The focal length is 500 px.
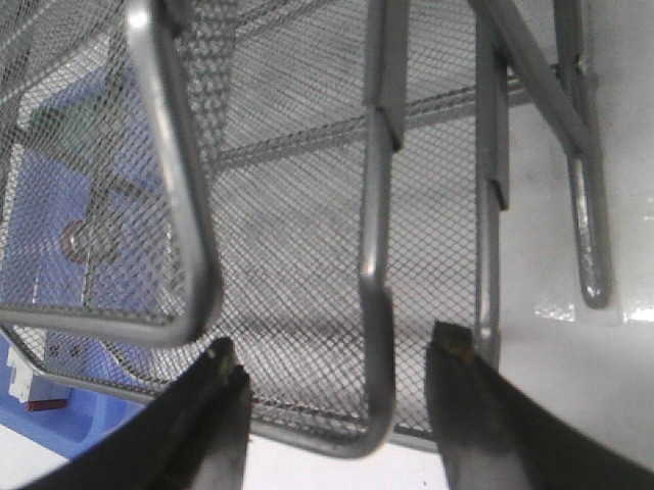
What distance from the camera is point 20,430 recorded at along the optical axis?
1.426ft

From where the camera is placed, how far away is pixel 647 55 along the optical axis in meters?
0.202

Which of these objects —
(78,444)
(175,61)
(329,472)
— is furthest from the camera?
(78,444)

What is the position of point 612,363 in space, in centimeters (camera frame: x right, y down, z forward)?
(10.8, 4.9, 19.0)

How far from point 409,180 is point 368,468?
0.470 feet

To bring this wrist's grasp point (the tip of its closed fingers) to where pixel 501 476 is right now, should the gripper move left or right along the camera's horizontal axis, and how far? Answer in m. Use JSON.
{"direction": "right", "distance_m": 0.022}

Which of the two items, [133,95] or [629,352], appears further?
[629,352]

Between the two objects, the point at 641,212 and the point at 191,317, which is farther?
the point at 641,212

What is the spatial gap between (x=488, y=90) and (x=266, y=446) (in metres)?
0.230

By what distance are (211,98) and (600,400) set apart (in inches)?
7.29

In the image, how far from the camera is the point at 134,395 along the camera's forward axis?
21.7cm

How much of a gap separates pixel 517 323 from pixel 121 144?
169mm

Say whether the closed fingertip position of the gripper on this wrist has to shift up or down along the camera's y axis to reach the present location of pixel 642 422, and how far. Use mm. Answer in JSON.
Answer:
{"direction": "down", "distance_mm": 35}

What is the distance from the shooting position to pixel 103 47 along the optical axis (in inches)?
6.70

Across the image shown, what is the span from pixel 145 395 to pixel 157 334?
123 millimetres

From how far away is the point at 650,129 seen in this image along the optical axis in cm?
19.7

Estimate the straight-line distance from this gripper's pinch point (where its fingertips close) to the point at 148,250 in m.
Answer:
0.053

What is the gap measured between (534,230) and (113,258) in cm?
16.8

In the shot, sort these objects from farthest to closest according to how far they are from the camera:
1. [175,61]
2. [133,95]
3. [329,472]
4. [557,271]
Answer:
[329,472]
[557,271]
[133,95]
[175,61]

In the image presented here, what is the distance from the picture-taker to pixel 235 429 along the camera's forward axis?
0.352 ft

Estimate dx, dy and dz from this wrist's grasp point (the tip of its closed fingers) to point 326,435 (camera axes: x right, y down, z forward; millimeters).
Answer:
(-2, 25, 26)

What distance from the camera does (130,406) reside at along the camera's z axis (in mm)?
381

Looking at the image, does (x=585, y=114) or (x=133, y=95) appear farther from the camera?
(x=585, y=114)

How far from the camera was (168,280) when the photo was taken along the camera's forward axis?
0.360 feet

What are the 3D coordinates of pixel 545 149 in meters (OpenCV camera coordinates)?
(0.096, -0.036, 0.221)

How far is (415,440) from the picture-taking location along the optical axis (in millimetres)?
188

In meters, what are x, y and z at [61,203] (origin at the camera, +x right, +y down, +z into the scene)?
(-0.085, -0.010, 0.165)
